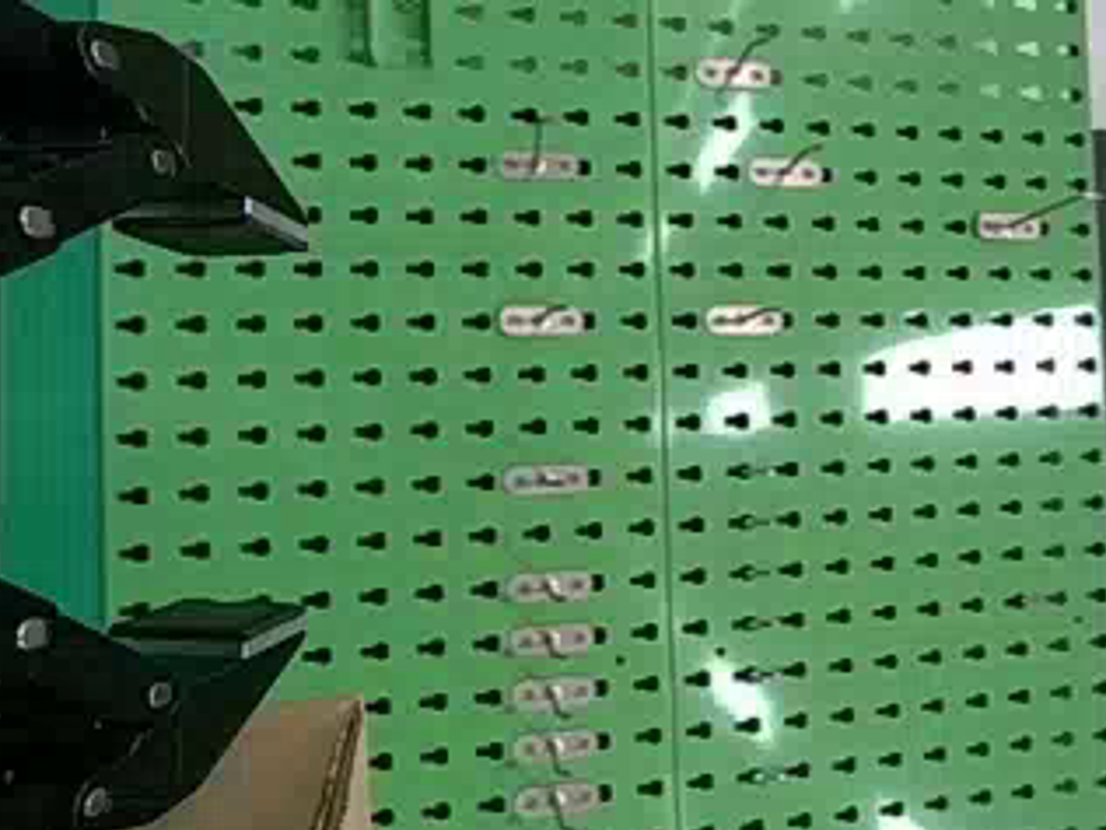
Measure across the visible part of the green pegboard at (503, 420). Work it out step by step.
Actual span: about 108.6 cm
Opposite edges: (106, 420), (1100, 420)
Span in pixels = 1100 - 106 = 994 px
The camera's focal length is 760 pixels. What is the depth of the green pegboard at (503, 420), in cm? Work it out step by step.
Depth = focal length * actual span / span in pixels = 760 * 108.6 / 994 = 83.0 cm
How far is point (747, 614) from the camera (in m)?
0.824
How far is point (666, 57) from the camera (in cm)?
83.0
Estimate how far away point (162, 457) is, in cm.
72.9
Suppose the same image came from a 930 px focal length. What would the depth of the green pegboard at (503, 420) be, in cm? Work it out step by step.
Depth = focal length * actual span / span in pixels = 930 * 108.6 / 994 = 101.6 cm
